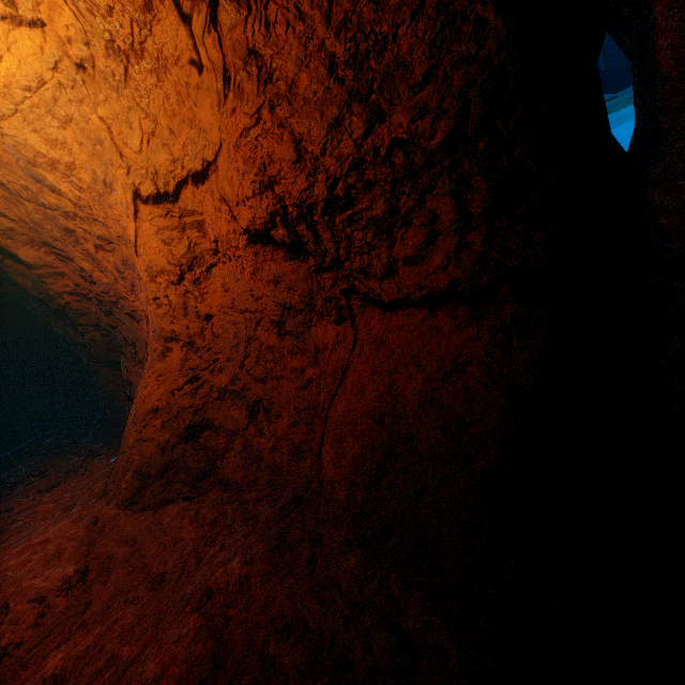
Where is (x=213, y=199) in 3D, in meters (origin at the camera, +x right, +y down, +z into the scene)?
(-0.93, -1.03, 2.46)

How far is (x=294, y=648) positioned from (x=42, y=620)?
192 centimetres

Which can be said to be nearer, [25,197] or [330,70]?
[330,70]

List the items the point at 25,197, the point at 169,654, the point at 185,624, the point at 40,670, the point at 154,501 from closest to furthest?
the point at 169,654
the point at 185,624
the point at 40,670
the point at 154,501
the point at 25,197

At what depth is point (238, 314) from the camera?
279 cm

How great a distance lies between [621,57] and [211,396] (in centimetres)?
1989

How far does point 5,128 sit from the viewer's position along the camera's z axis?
3297 millimetres

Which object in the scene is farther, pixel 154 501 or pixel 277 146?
pixel 154 501

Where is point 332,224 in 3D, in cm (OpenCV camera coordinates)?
(-5, -63, 184)

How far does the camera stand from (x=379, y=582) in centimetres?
137

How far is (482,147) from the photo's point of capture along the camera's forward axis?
1.45 meters

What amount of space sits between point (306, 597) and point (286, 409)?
4.06ft

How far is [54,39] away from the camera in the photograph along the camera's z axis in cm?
277

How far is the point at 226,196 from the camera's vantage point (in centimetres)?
223

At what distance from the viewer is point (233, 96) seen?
76.4 inches

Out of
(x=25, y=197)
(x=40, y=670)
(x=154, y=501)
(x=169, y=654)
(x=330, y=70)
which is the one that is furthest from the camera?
(x=25, y=197)

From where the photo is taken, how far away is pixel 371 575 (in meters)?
1.41

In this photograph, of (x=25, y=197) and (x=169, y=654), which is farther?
(x=25, y=197)

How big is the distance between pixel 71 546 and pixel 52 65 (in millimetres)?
3914

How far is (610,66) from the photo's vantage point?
548 inches

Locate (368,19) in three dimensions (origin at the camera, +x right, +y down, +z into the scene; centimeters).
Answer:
(11, -141, 150)

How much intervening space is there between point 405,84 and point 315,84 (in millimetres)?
472

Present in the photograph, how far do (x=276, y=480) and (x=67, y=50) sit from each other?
385 centimetres
